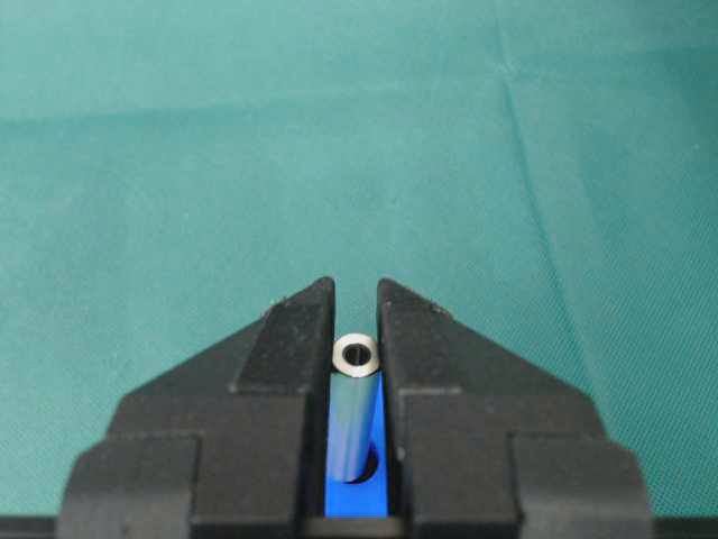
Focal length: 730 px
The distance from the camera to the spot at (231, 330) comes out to twenty-six centimetres.
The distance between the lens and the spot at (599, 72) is thirty-one centimetres.
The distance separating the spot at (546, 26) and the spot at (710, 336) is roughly fifteen centimetres.
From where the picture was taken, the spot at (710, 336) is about twenty-six centimetres away.
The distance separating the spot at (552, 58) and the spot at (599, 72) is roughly two centimetres.
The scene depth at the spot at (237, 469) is eight centimetres.
